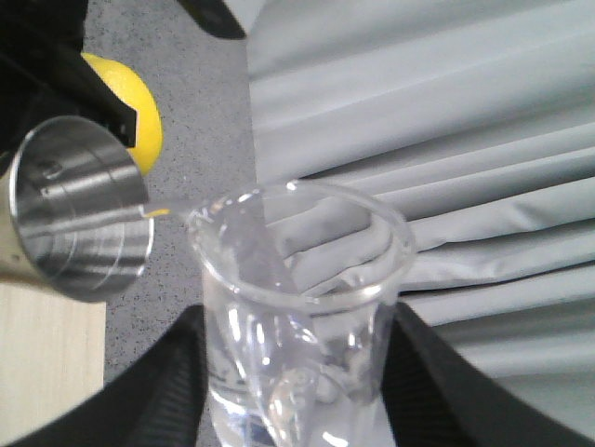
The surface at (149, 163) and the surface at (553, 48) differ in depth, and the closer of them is the surface at (149, 163).
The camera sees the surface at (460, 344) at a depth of 548 mm.
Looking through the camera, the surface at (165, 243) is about 440 mm away.
